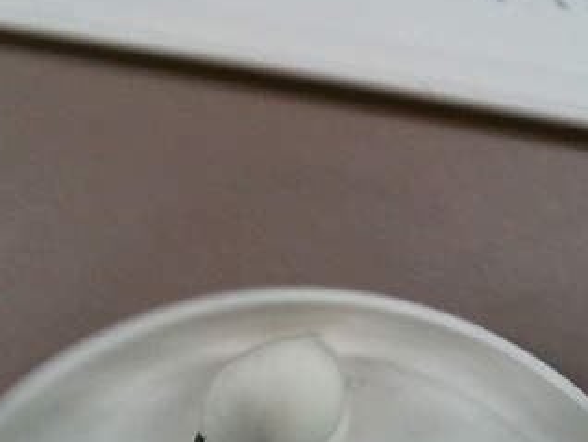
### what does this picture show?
a blurry close view of a smooth, rounded white object on a pale round plate, on a brownish surface with a white flat-edged thing behind it.

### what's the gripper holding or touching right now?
can't tell, no gripper clearly in view

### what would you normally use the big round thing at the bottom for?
serving or holding food

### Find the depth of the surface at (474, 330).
16.6 cm

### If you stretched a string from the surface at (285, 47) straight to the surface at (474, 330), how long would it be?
9.1 cm

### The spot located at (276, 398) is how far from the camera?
14.1 cm

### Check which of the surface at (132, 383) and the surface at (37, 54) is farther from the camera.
the surface at (37, 54)

